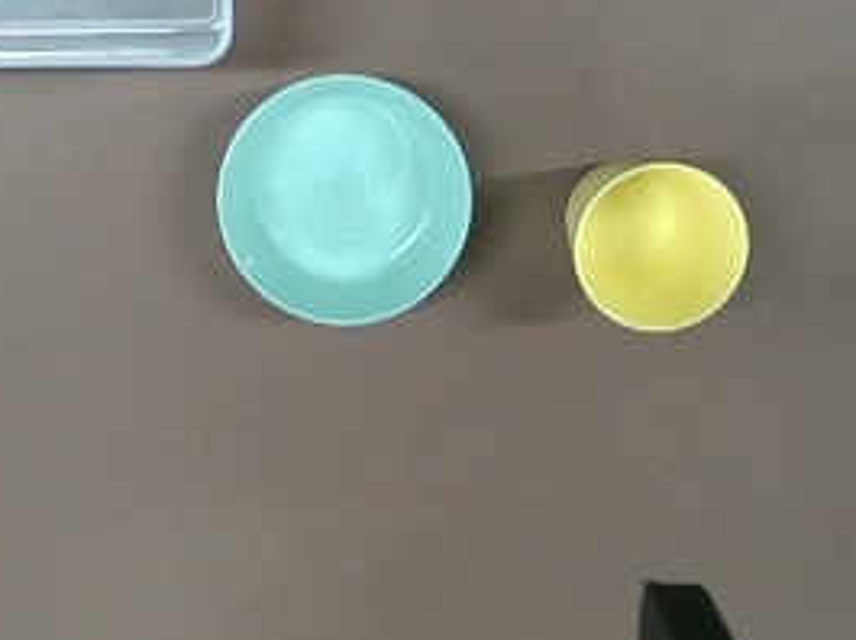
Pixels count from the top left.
Which side of the yellow cup is the mint-green bowl located at 344,185 on in the image, left or right?
=> Left
The mint-green bowl located at 344,185 narrower than 0.23 meters? Write 1 for yes and 0 for no.
=> 1
